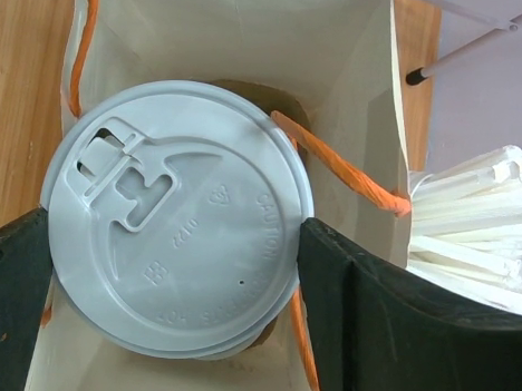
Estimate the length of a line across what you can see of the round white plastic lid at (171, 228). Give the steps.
Physical span ≈ 8.3 cm
Endpoints: (144, 353), (204, 84)
Apparent span = √((204 − 144)² + (353 − 84)²) = 276 px
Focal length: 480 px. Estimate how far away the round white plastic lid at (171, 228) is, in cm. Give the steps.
Depth = focal length × physical span / apparent span = 480 × 8.3 / 276 = 14.4 cm
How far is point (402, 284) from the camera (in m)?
0.09
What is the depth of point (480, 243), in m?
0.38
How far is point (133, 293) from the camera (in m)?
0.14
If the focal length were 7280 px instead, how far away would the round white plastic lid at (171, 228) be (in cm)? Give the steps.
Depth = focal length × physical span / apparent span = 7280 × 8.3 / 276 = 218.9 cm
